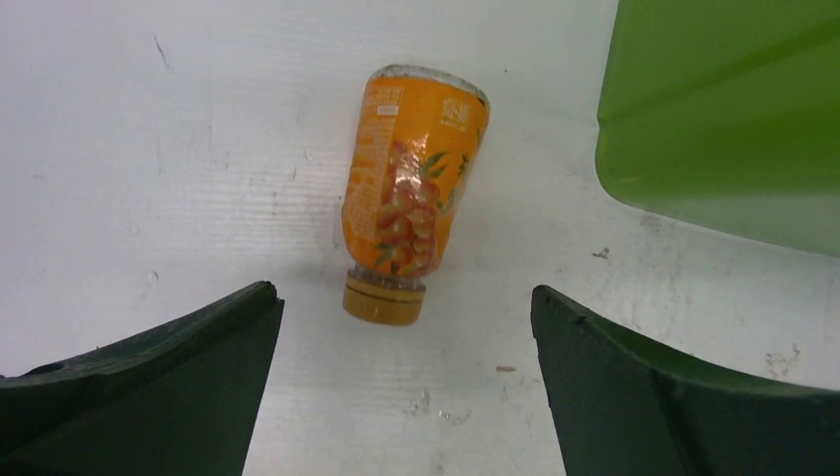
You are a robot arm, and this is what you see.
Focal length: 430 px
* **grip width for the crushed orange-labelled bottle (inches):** 2.0
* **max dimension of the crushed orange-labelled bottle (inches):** 4.6
